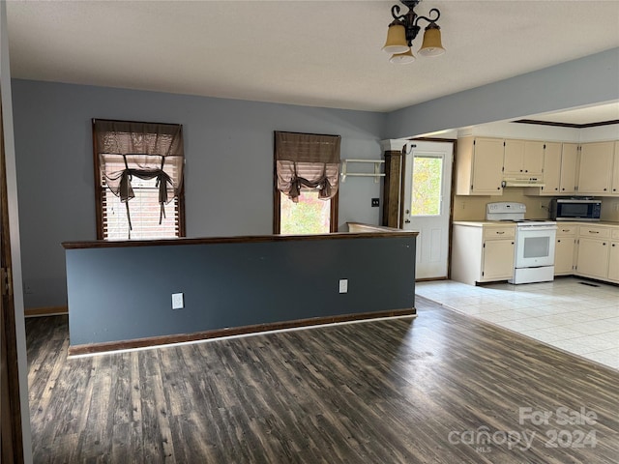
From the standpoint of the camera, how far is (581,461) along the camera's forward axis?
2.25m

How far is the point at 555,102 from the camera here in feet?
12.1

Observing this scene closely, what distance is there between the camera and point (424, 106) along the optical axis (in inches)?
208

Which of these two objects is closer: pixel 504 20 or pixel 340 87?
pixel 504 20

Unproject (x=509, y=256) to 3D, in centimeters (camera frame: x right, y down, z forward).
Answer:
(291, 36, 637)

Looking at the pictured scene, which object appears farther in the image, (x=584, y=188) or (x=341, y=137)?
(x=584, y=188)

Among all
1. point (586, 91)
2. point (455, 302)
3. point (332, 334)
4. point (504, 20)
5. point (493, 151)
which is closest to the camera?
point (504, 20)

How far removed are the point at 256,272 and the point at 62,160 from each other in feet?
8.03

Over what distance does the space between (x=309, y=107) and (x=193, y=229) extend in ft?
6.97

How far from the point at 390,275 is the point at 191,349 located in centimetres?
217

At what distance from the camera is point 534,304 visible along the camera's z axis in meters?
5.29

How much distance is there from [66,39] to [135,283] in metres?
1.92

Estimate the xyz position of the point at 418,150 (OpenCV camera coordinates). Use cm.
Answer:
(159, -120, 638)

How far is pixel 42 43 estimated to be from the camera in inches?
128

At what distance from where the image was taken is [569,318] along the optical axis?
15.4 feet

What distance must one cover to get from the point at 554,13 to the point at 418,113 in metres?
2.81

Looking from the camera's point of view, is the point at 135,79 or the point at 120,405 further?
the point at 135,79

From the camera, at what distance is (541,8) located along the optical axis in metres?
2.53

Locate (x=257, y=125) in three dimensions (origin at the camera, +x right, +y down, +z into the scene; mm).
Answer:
(-637, -1315, 5367)

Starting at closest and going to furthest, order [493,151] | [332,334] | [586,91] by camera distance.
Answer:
[586,91], [332,334], [493,151]

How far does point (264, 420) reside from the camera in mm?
2611

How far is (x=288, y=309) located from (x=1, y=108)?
3.13m

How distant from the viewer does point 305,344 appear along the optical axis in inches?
152
